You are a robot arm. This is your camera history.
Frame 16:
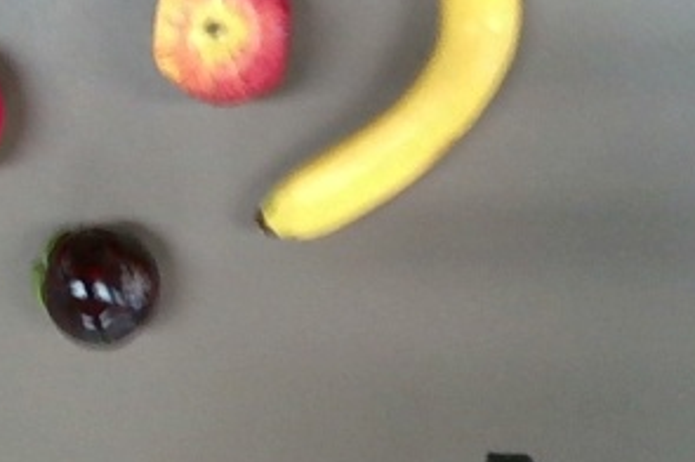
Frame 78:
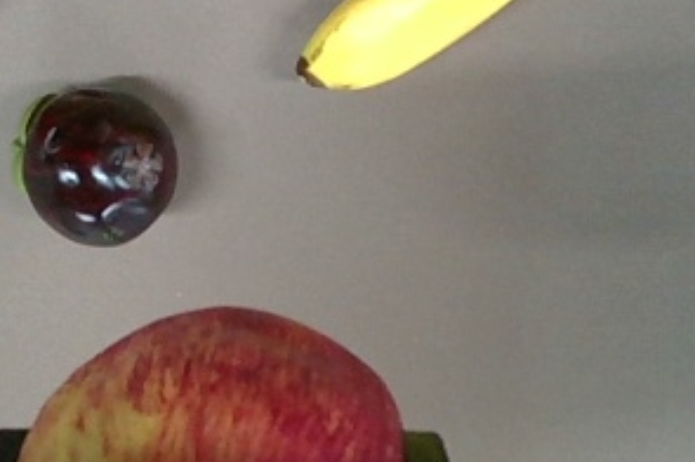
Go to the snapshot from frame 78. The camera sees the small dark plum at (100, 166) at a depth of 33.9 centimetres.
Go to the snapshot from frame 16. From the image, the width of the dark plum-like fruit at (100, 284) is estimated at 5.8 centimetres.
